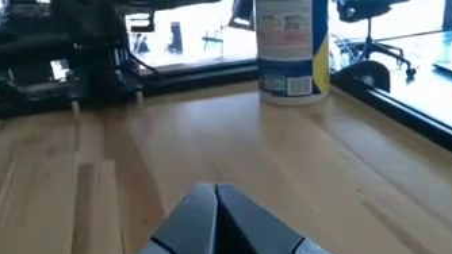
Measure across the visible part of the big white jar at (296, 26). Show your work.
True span ≈ 9.9 cm
Edge pixels: (255, 26), (328, 26)
Span in pixels = 328 - 255 = 73 px
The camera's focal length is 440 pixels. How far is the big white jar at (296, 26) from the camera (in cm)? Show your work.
Distance from the camera = focal length · true span / span in pixels = 440 · 9.9 / 73 = 59.7 cm
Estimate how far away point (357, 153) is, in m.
0.469
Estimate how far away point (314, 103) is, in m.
0.611
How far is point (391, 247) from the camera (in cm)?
33.5
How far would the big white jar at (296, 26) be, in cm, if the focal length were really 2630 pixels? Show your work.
Distance from the camera = focal length · true span / span in pixels = 2630 · 9.9 / 73 = 356.7 cm
